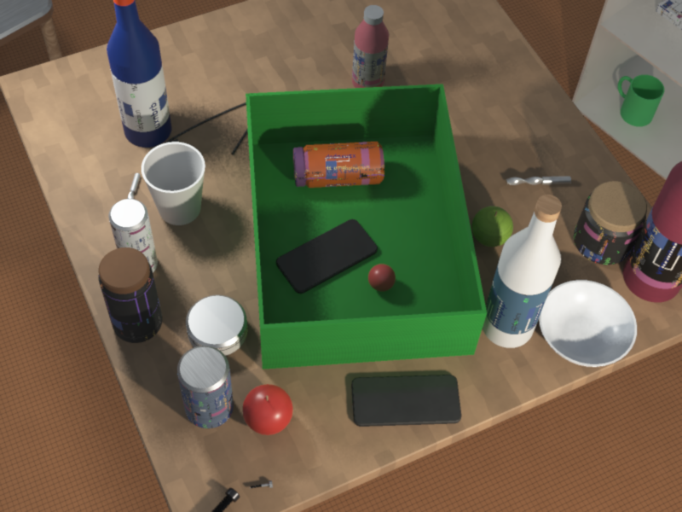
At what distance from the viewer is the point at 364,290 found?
1.570 m

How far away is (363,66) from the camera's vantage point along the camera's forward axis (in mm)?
1724

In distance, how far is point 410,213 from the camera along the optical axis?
1.645 meters

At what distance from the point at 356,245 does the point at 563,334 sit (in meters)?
0.329

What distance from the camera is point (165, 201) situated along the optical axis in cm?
155.6

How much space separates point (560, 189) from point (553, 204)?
399 millimetres

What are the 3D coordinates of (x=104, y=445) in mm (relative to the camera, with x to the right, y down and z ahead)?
(-486, 388, 2207)

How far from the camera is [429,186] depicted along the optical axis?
167.4 centimetres

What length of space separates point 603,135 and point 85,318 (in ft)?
4.385

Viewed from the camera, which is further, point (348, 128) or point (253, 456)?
point (348, 128)

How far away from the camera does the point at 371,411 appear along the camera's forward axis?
1462 millimetres

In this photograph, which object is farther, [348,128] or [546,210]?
[348,128]

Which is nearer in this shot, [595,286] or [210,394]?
[210,394]

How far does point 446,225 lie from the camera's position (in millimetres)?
1636

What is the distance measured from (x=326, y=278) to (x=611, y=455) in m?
0.963

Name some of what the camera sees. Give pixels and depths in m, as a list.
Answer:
- can [205,386]: 1.348 m
- jar [130,294]: 1.402 m

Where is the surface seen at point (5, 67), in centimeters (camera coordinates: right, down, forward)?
(-85.5, -47.9, 273.9)

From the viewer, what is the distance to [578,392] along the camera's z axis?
2308 mm
